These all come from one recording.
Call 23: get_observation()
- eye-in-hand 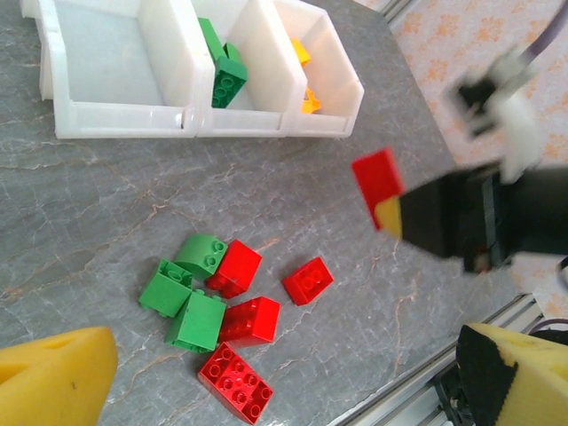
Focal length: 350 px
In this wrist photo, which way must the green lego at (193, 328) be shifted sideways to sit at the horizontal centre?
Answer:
right
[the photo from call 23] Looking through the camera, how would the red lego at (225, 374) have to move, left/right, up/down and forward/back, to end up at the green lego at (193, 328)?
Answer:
left: 0.023 m, up: 0.042 m, back: 0.012 m
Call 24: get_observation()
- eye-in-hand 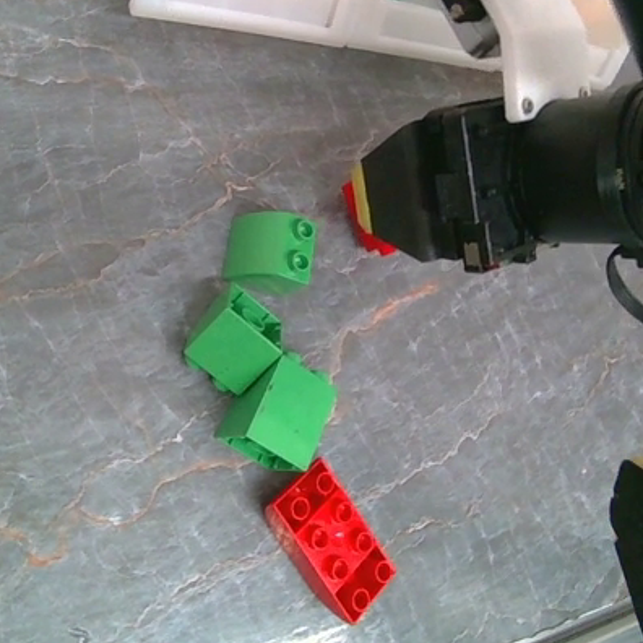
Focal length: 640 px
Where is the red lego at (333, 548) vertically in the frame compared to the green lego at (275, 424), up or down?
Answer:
down
